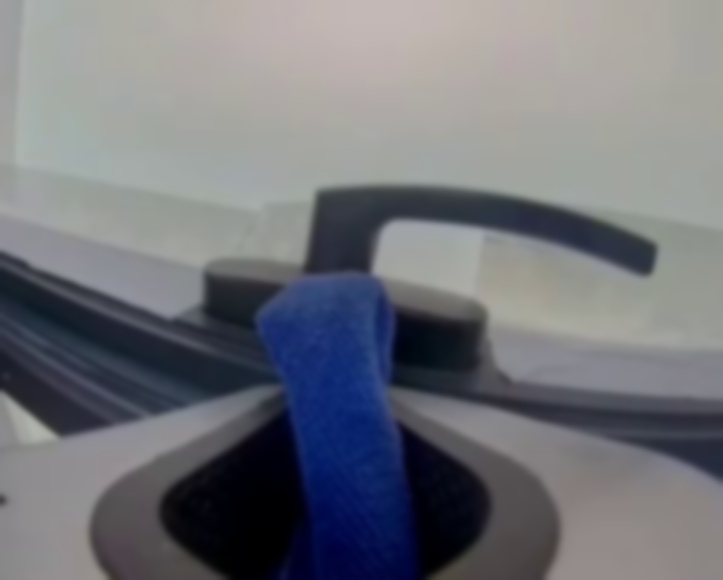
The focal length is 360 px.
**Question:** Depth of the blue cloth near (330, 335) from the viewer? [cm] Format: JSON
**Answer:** {"answer_cm": 8.6}

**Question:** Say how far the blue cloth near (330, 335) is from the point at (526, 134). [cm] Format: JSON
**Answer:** {"answer_cm": 11.3}

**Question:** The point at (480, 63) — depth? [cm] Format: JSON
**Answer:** {"answer_cm": 12.4}

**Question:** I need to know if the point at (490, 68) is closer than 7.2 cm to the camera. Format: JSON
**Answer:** {"answer": false}

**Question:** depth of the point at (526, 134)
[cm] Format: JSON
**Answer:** {"answer_cm": 13.1}

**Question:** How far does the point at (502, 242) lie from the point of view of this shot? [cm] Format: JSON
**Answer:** {"answer_cm": 15.0}

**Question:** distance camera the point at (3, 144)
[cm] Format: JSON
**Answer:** {"answer_cm": 20.5}

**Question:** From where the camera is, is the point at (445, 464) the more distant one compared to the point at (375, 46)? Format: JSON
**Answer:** {"answer": false}

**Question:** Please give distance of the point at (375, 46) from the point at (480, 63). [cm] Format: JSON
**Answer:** {"answer_cm": 4.5}

